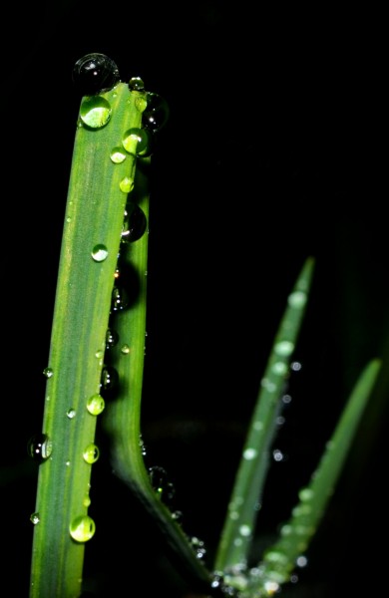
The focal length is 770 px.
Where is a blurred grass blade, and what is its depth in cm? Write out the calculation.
Pixel: (132, 395)
Edge pixels: (141, 161), (200, 589)
Apparent span = √((200 − 141)² + (589 − 161)²) = 432 px
Actual span ≈ 2.4 cm
Depth = focal length × actual span / apparent span = 770 × 2.4 / 432 = 4.3 cm
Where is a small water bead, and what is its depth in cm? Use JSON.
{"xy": [95, 74], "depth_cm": 4.0}
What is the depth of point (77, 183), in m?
0.039
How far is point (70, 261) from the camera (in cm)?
3.9
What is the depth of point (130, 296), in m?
0.041
